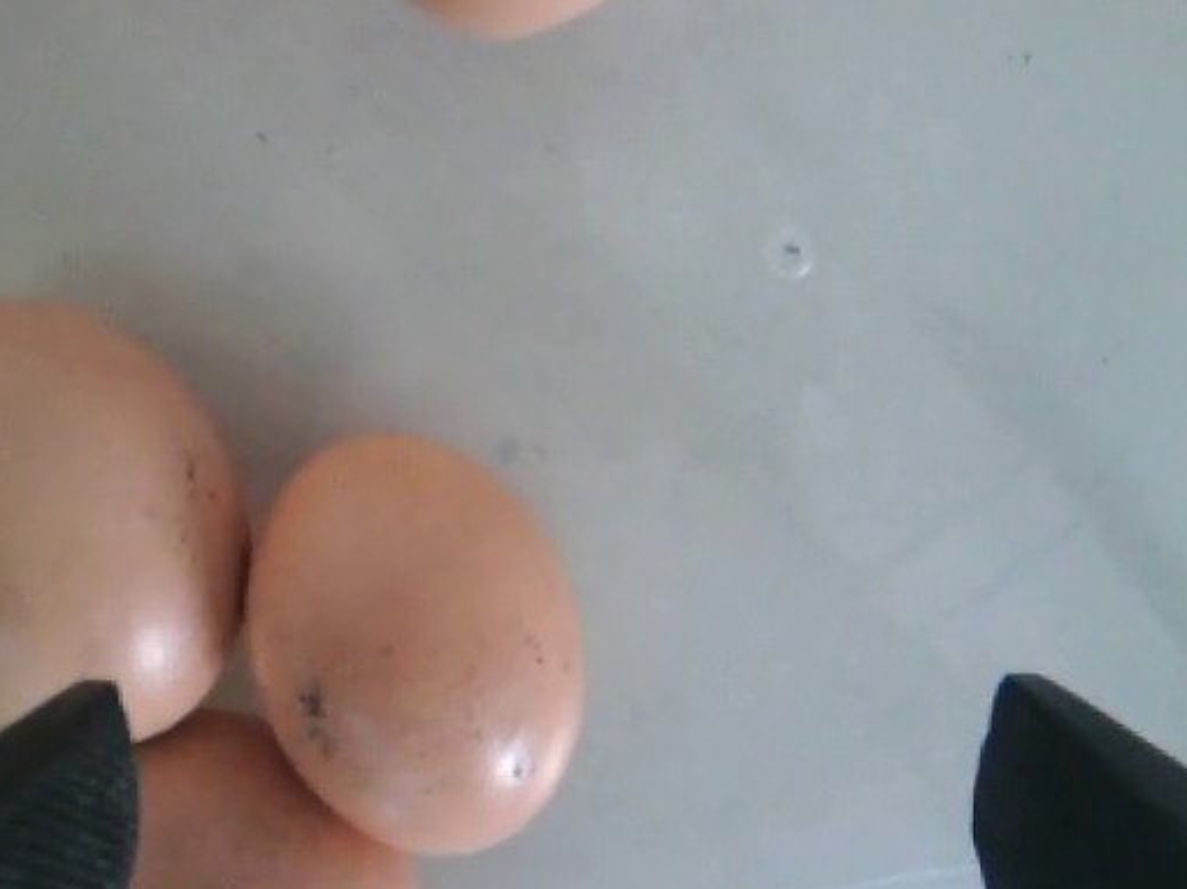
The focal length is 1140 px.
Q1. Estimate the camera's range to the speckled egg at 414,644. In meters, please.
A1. 0.132 meters.

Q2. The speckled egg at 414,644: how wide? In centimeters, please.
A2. 4.2 centimeters.

